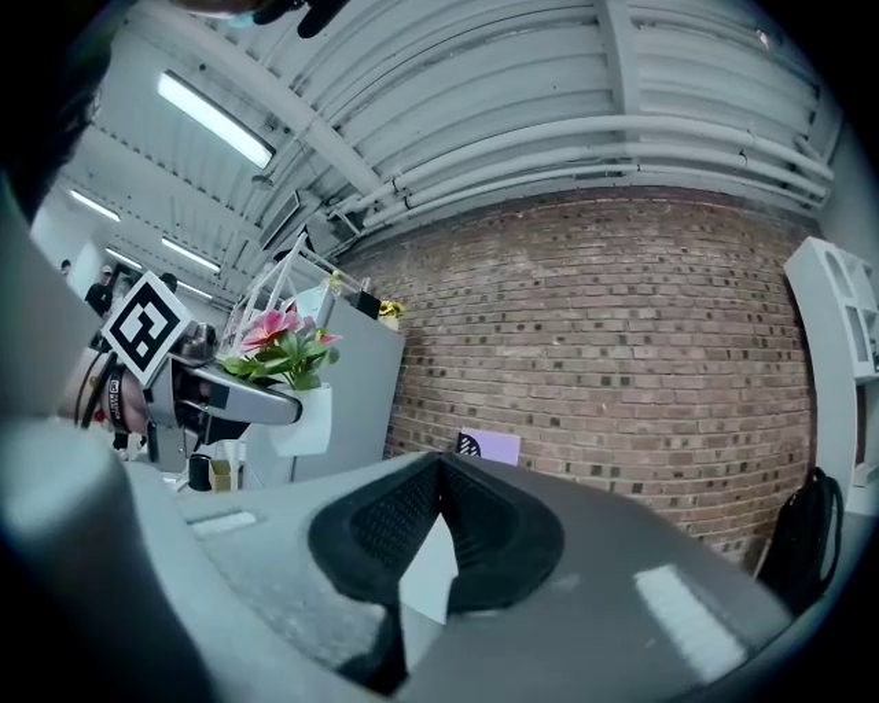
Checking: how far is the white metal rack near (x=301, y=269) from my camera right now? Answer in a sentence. Looking through the camera, the white metal rack near (x=301, y=269) is about 49.5 inches away.
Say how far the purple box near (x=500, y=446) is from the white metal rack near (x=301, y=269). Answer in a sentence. The distance from the purple box near (x=500, y=446) to the white metal rack near (x=301, y=269) is 63.8 inches.
